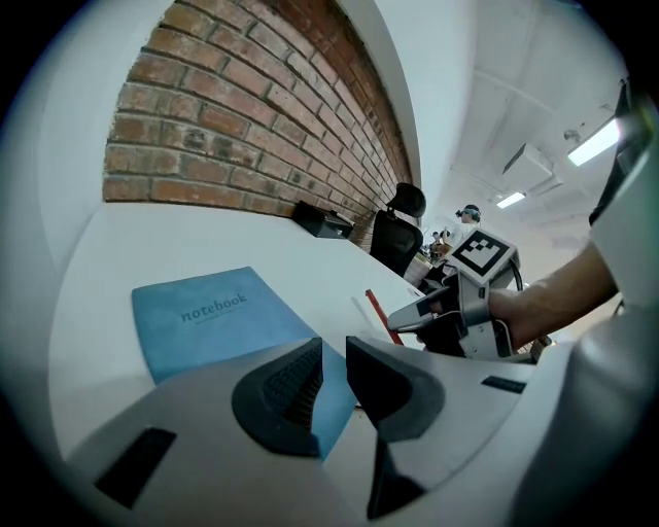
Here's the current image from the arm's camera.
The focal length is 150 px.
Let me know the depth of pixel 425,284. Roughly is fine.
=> 1.07 meters
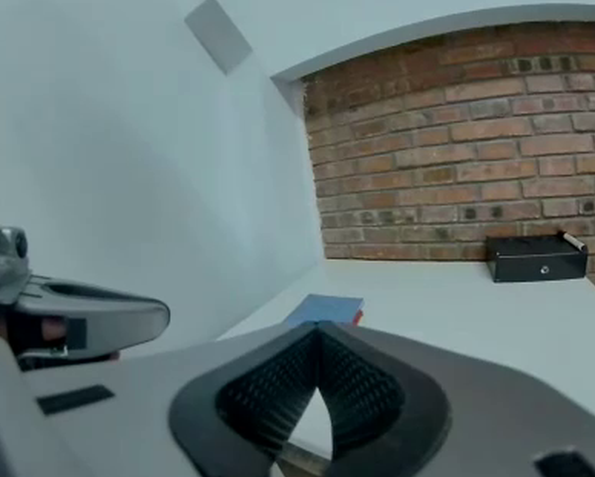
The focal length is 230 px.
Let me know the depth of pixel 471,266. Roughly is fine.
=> 0.56 meters
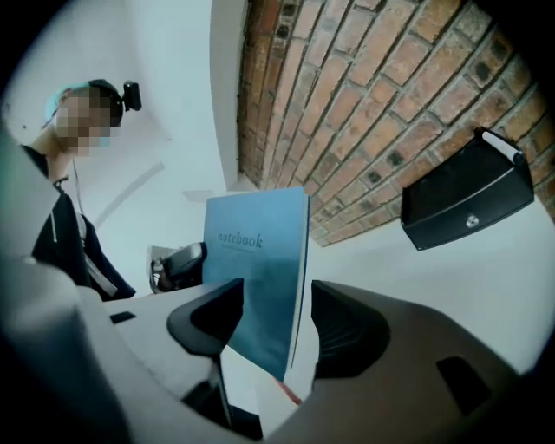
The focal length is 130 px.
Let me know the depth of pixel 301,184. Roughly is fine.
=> 0.53 meters
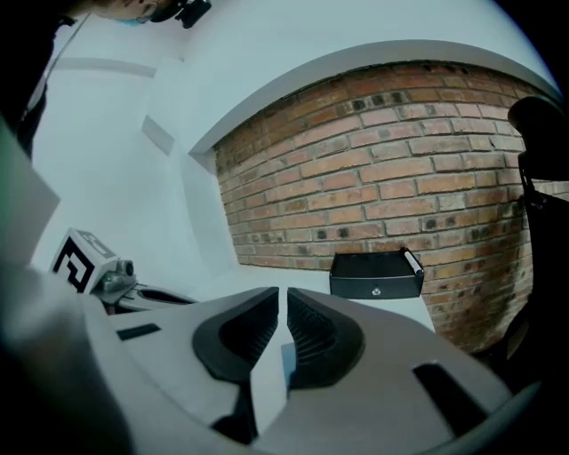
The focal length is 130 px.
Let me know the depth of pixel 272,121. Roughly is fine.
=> 0.48 meters
